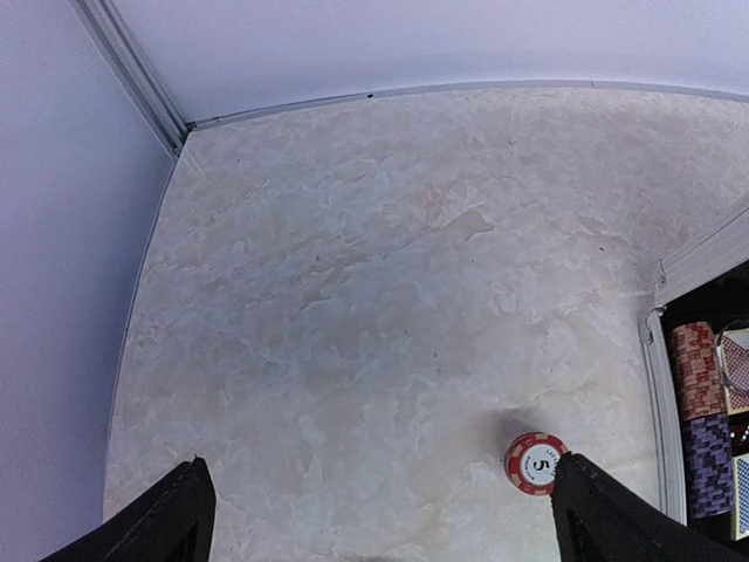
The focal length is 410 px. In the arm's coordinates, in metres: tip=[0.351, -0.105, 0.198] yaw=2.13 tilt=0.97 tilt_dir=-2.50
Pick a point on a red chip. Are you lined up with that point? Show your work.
Red chip: pixel (531, 457)
Going straight down, the gripper lands at: (415, 488)
Offset right in the image ≈ 0.075 m
Offset up in the image ≈ 0.014 m
Image right, in the arm's axes = (cos(yaw), sin(yaw)) = (cos(2.13), sin(2.13)) = (-0.531, 0.848)
Image up, in the arm's axes = (-sin(yaw), cos(yaw)) = (-0.848, -0.531)
Move = offset right × image right + offset up × image up = 0.075 × (-0.531, 0.848) + 0.014 × (-0.848, -0.531) = (-0.052, 0.056) m
Goal = tip + move = (0.351, -0.105) + (-0.052, 0.056) = (0.299, -0.049) m
Distance to move = √((-0.052)² + 0.056²) = 0.076 m
Lined up (within 0.02 m)? 0.076 ≥ 0.02, so no
